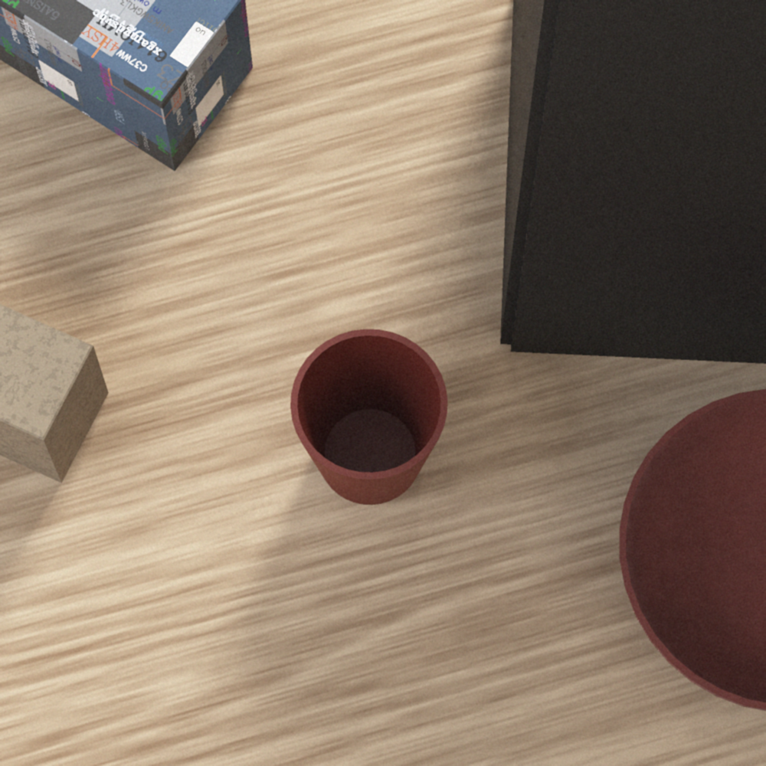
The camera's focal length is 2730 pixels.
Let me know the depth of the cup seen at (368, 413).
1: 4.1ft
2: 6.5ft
1
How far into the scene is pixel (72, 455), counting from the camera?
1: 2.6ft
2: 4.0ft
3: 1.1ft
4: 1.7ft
2
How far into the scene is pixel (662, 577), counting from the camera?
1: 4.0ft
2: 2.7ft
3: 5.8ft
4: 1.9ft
1
